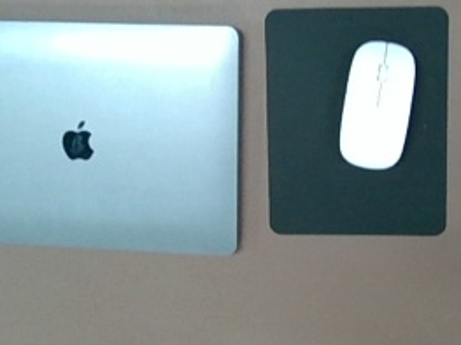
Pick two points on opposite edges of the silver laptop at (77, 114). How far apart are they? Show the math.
Actual size ≈ 21.0 cm
Edge pixels: (75, 245), (80, 23)
Apparent size = sqrt((80 - 75)^2 + (245 - 23)^2) = 222 px
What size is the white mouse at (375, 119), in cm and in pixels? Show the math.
Actual size ≈ 11.2 cm
Edge pixels: (367, 169), (388, 43)
Apparent size = sqrt((388 - 367)^2 + (169 - 43)^2) = 128 px
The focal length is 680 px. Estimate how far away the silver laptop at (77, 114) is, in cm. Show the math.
Distance = focal length * actual size / apparent size = 680 * 21.0 / 222 = 64.3 cm
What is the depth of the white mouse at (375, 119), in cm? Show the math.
Distance = focal length * actual size / apparent size = 680 * 11.2 / 128 = 59.5 cm
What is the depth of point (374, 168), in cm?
62.4
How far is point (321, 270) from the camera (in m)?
0.642
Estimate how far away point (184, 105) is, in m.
0.619
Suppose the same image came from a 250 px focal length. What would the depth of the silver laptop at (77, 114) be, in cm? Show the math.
Distance = focal length * actual size / apparent size = 250 * 21.0 / 222 = 23.6 cm
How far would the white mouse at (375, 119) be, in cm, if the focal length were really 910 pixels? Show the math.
Distance = focal length * actual size / apparent size = 910 * 11.2 / 128 = 79.6 cm
